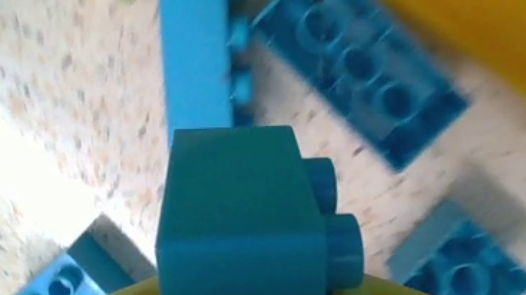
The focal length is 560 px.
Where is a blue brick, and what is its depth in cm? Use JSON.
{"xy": [334, 33], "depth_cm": 16.8}
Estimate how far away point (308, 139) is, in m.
0.193
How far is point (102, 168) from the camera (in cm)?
19.6
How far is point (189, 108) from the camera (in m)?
0.161
